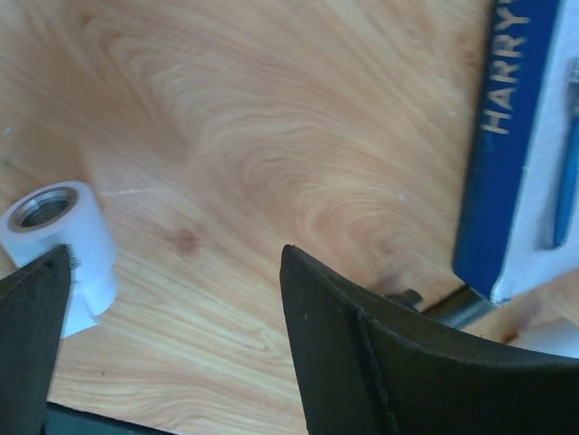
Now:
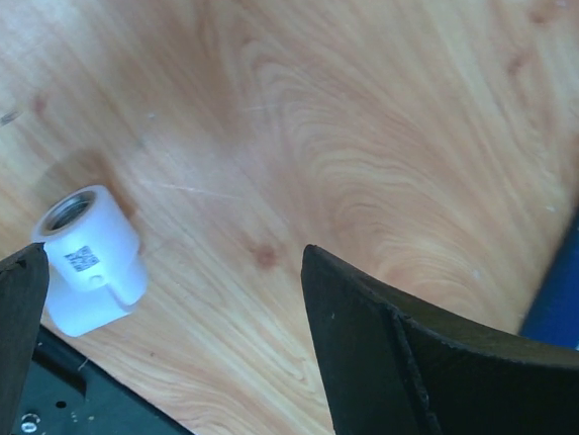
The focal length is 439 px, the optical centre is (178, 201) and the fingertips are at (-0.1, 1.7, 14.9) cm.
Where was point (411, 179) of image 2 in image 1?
[308, 121]
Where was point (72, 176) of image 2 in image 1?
out of view
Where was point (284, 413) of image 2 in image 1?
[258, 385]
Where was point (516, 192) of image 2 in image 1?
[416, 106]
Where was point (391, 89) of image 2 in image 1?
[259, 33]
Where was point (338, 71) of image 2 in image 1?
[195, 28]
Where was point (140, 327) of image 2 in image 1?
[79, 350]
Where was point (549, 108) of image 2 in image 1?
[422, 14]
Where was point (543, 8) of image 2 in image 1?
out of view
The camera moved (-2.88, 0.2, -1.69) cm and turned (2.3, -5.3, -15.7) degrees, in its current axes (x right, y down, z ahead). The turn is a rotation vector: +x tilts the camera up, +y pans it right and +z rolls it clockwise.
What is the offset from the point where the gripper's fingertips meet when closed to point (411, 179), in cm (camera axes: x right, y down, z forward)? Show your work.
In image 1: (308, 121)
Lens distortion: small
Corrected for the turn = (308, 121) rotated by (-2.3, 5.3, 15.7) degrees = (367, 181)
Disparity in x = 367 - 411 = -44 px
Pixels from centre = 367 - 178 = 189 px
Depth = (focal length · move right - pixels from centre · move ahead) / disparity = (439 · (-2.88) - 189 · (-1.69)) / (-44) = (-1264.32 - (-319.41)) / (-44) = -944.91 / (-44) = 21.5 cm
Right of the camera = (x - centre x) · depth / focal length = (411 - 178) · 21.5 / 439 = 11.4 cm
Down from the camera = (y - centre y) · depth / focal length = (179 - 201) · 21.5 / 439 = -1.1 cm
From the fingertips = (right, down, depth) - fingertips = (11.4, -1.1, 21.5) - (-0.1, 1.7, 14.9) = (11.5, -2.8, 6.6) cm
Between the fingers? no
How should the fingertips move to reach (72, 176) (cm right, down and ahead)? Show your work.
In image 1: out of view, so can't triangulate
Depth ≈ 19.7 cm
Right of the camera = (x - centre x) · depth / focal length = (72 - 178) · 19.7 / 439 = -4.8 cm
Down from the camera = (y - centre y) · depth / focal length = (176 - 201) · 19.7 / 439 = -1.1 cm
From the fingertips = (right, down, depth) - fingertips = (-4.8, -1.1, 19.7) - (-0.1, 1.7, 14.9) = (-4.7, -2.8, 4.8) cm
Between the fingers? no
